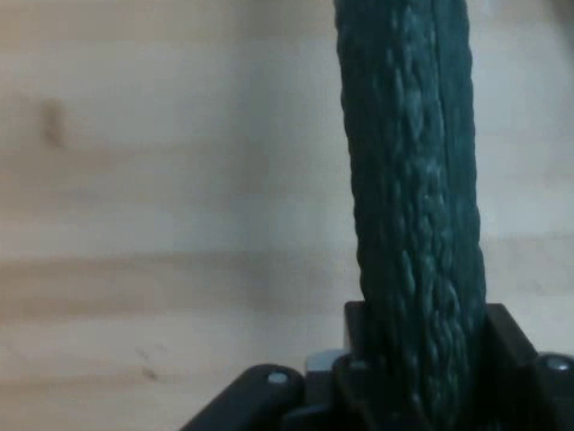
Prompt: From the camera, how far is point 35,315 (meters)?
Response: 0.298 meters.

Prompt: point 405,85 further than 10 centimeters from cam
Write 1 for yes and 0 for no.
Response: 1

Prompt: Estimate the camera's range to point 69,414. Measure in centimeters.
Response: 28.8 centimeters.

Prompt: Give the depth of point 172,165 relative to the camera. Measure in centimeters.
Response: 31.3 centimeters.

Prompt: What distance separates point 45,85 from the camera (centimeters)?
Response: 32.2 centimeters.

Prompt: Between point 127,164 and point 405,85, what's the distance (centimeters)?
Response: 18.2 centimeters.

